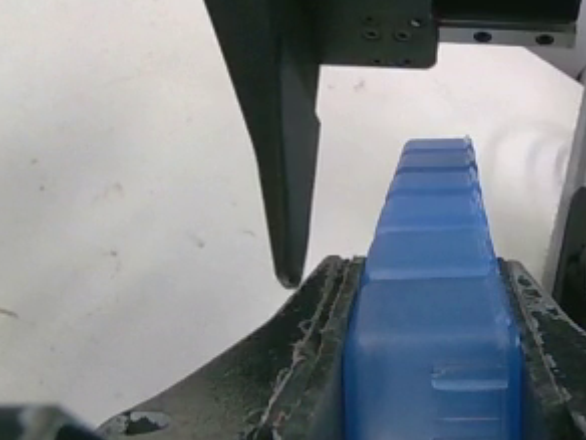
Guess how far the point at (205, 420) is from the lens. Report lengths in cm. Roughly is fine. Format: JSON
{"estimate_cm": 8}
Guess how far the point at (43, 238) is from the lens. Report lengths in cm. Roughly is fine. Format: JSON
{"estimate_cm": 38}
Guess how far the point at (470, 67) is from the lens. Report lengths in cm. Roughly is fine. Format: JSON
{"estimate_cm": 63}
